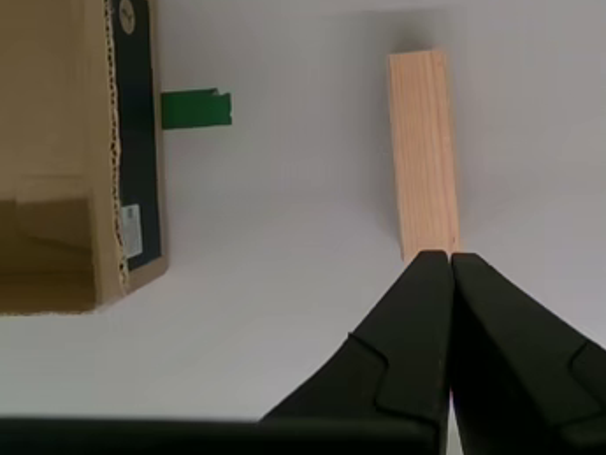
which one is more distant pixel column 425, row 246 or pixel column 157, row 102
(A) pixel column 157, row 102
(B) pixel column 425, row 246
Answer: A
which one is more distant pixel column 248, row 320 or pixel column 410, row 162
(A) pixel column 410, row 162
(B) pixel column 248, row 320
Answer: B
which one is more distant pixel column 122, row 136 or pixel column 338, row 199
(A) pixel column 338, row 199
(B) pixel column 122, row 136
Answer: A
Checking: how far is pixel column 122, row 136 from pixel column 248, row 320?
(A) 15.9 centimeters
(B) 10.6 centimeters
Answer: A
So how far away from us is pixel column 394, row 13 in this picture?
(A) 17.1 centimeters
(B) 27.7 centimeters
(C) 45.1 centimeters
(D) 10.5 centimeters
Answer: C
I want to know how far pixel column 338, row 199 is from pixel column 425, row 246.
(A) 8.9 centimeters
(B) 4.5 centimeters
Answer: A
Please estimate how far pixel column 410, row 162 lies from pixel column 394, row 13.
(A) 3.6 centimeters
(B) 6.5 centimeters
(C) 2.0 centimeters
(D) 11.9 centimeters
Answer: D
